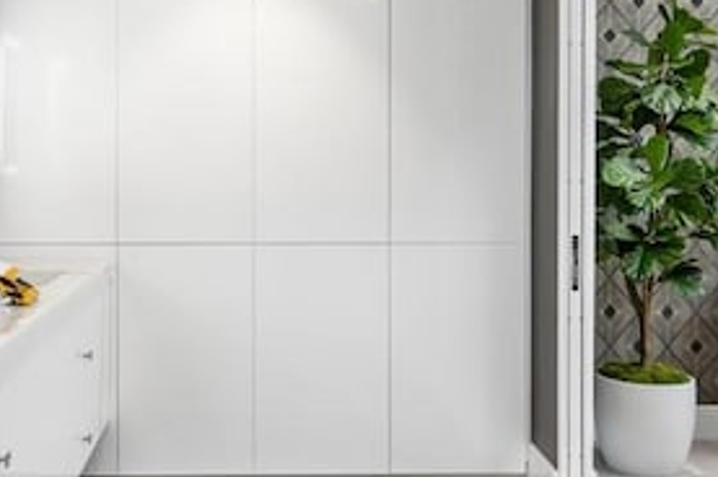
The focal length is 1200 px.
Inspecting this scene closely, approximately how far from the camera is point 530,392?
4.46 meters

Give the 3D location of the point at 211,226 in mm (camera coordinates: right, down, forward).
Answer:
(-533, -42, 4296)

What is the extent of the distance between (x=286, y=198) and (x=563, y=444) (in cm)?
126

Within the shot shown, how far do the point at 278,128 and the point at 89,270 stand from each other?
2.78 ft

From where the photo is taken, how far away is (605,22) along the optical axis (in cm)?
500

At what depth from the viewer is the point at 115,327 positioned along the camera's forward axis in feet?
14.1

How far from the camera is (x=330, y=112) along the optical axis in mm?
4299

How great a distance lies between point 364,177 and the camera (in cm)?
433

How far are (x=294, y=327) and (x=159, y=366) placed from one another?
0.51 m

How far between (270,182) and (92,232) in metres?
0.67

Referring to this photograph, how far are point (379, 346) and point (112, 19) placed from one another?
4.99 ft

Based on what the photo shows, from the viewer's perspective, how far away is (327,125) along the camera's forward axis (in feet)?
14.1

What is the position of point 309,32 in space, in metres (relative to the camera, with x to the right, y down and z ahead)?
(-0.18, -0.74, 4.27)

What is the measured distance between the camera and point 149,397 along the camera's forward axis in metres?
4.34

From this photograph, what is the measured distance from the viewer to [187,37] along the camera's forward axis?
13.9 ft

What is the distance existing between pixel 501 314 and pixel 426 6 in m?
1.15

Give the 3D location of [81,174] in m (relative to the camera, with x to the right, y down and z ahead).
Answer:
(-1.00, -0.23, 4.23)

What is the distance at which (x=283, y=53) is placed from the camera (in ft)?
14.0
